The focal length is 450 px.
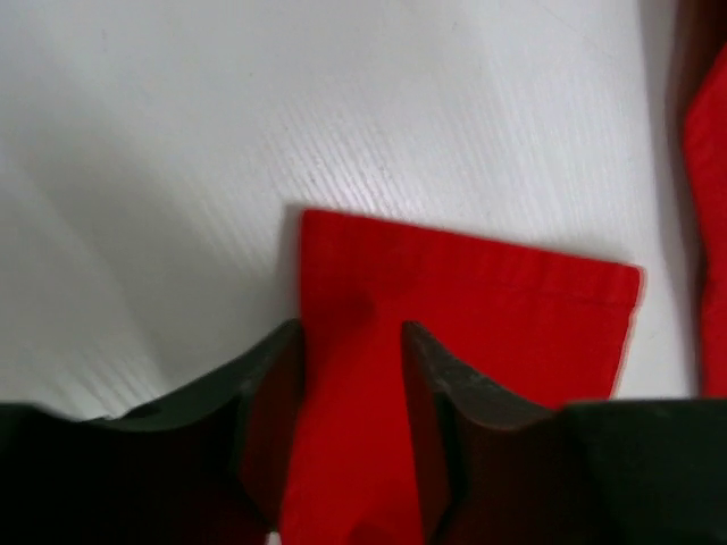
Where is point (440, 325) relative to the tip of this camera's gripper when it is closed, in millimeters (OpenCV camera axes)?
(34, 1, 19)

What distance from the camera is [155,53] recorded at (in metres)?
0.114

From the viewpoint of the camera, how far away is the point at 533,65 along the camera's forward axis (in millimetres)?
164

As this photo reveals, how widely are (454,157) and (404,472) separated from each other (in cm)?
12.3

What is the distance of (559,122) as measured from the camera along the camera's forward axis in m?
0.176

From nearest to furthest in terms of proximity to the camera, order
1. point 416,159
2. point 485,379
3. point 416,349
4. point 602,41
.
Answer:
1. point 485,379
2. point 416,349
3. point 416,159
4. point 602,41

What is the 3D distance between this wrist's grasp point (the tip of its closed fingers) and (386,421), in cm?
4.4

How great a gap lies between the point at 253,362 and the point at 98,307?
0.054m

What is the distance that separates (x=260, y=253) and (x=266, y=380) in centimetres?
5.4

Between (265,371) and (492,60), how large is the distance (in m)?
0.132

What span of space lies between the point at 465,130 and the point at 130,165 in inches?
4.28

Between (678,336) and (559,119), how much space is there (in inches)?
6.46

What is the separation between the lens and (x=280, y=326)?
136 mm

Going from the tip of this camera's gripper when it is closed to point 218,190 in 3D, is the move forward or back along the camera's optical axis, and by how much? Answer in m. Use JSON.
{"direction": "back", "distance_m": 0.021}

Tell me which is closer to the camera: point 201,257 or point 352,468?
point 201,257

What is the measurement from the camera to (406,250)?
15.6cm

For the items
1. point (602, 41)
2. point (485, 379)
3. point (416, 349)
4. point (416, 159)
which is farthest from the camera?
point (602, 41)

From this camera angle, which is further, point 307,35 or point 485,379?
point 307,35

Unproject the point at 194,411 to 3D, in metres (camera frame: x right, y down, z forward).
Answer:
(-0.028, 0.022, 0.073)

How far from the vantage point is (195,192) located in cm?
12.6

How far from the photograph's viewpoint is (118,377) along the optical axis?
12.9 centimetres

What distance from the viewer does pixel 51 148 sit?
0.109m

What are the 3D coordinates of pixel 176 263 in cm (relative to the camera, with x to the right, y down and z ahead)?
(-5.5, -0.4, 12.9)

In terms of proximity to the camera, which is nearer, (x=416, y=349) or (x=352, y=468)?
(x=416, y=349)

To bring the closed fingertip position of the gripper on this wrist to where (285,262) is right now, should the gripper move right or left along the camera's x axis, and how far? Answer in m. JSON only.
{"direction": "left", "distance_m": 0.020}

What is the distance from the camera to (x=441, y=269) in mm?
164

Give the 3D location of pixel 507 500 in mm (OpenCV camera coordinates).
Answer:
(15, 24, 48)
